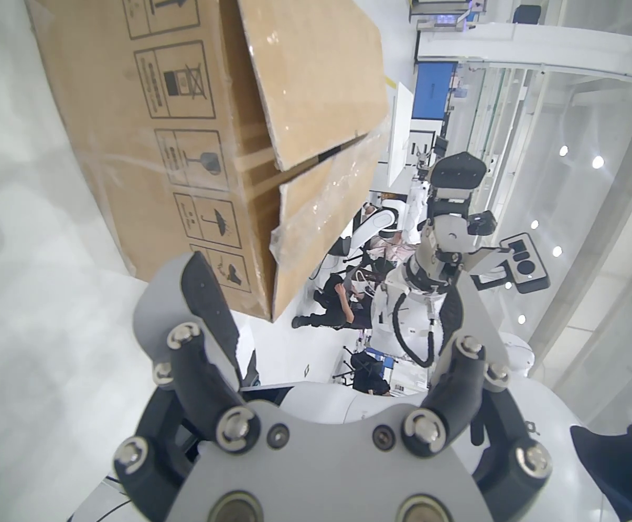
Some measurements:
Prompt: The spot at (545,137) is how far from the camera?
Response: around 462.7 centimeters

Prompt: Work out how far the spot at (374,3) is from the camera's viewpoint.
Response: around 253.7 centimeters

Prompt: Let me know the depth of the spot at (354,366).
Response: around 408.2 centimeters

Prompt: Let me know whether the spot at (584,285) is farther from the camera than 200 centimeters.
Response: yes

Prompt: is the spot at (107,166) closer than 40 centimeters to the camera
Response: yes

